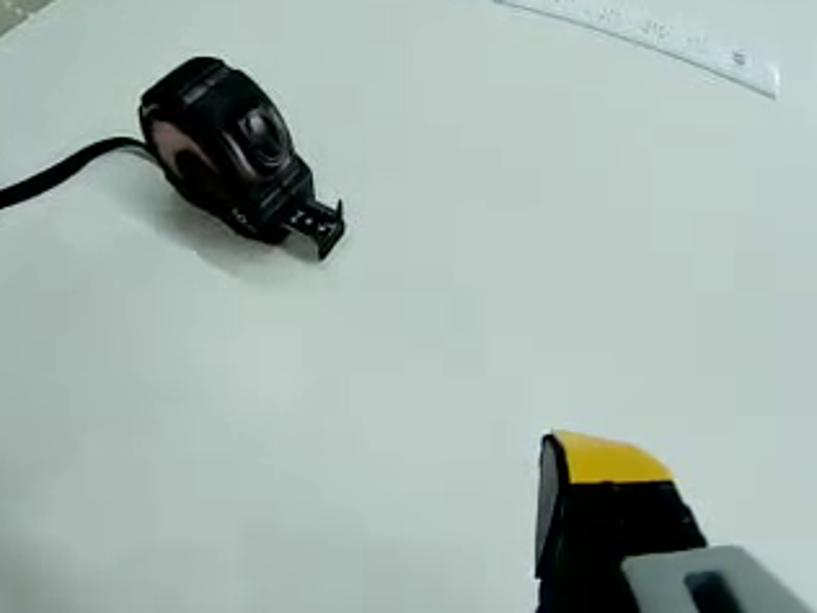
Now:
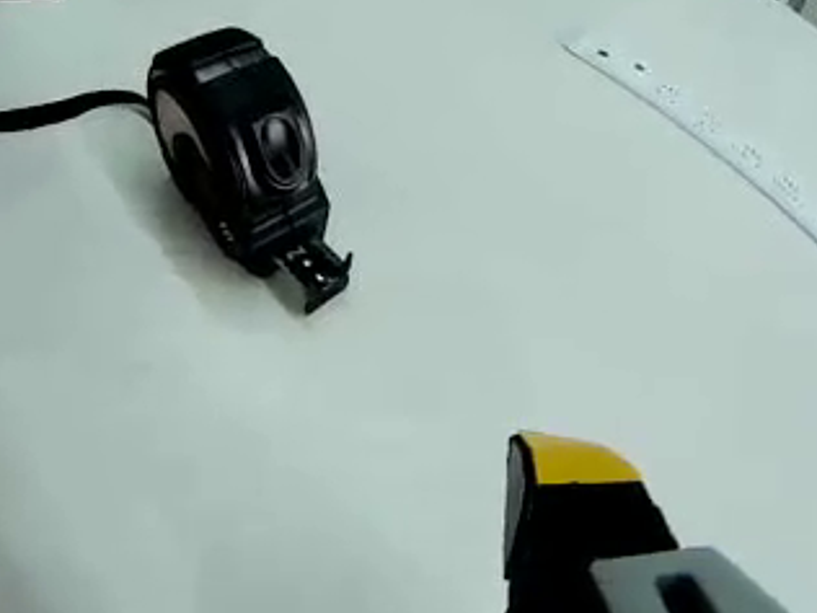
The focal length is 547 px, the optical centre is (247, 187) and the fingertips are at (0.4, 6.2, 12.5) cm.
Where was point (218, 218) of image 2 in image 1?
[229, 208]
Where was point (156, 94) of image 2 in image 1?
[152, 126]
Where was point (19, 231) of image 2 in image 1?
[66, 274]
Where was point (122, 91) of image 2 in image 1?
[112, 139]
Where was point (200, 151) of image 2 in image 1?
[203, 158]
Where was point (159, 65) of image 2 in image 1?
[149, 102]
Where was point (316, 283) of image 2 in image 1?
[321, 233]
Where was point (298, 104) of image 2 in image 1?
[265, 99]
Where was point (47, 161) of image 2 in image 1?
[69, 213]
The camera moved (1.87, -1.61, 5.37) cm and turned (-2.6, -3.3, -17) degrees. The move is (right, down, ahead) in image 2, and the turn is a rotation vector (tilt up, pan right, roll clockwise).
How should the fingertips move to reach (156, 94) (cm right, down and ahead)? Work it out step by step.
In image 1: (152, 126)
Lens distortion: small
Without the rotation = (152, 126) rotated by (2.6, 3.3, 17) degrees = (209, 81)
Shift in x = 209 − 156 = 53 px
Pixels from centre = 209 − 247 = -38 px
Depth = (focal length × move right − pixels from centre × move ahead) ÷ shift = (547 × 1.87 − (-38) × 5.37) ÷ 53 = (1022.89 − (-204.06)) ÷ 53 = 1226.95 ÷ 53 = 23.2 cm
Right of the camera = (x − centre x) × depth ÷ focal length = (156 − 247) × 23.2 ÷ 547 = -3.9 cm
Down from the camera = (y − centre y) × depth ÷ focal length = (94 − 187) × 23.2 ÷ 547 = -3.9 cm
From the fingertips = (right, down, depth) − fingertips = (-3.9, -3.9, 23.2) − (0.4, 6.2, 12.5) = (-4.3, -10.1, 10.7) cm
Between the fingers? no
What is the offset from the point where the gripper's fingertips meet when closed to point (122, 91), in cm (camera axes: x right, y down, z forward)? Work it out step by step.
In image 1: (112, 139)
Lens distortion: small
Without the rotation = (112, 139) rotated by (2.6, 3.3, 17) degrees = (167, 82)
Shift in x = 167 − 122 = 45 px
Pixels from centre = 167 − 247 = -80 px
Depth = (focal length × move right − pixels from centre × move ahead) ÷ shift = (547 × 1.87 − (-80) × 5.37) ÷ 45 = (1022.89 − (-429.6)) ÷ 45 = 1452.49 ÷ 45 = 32.3 cm
Right of the camera ≈ -7.6 cm
Down from the camera ≈ -5.8 cm
From the fingertips = (right, down, depth) − fingertips = (-7.6, -5.8, 32.3) − (0.4, 6.2, 12.5) = (-8.0, -12.0, 19.8) cm
Between the fingers? no
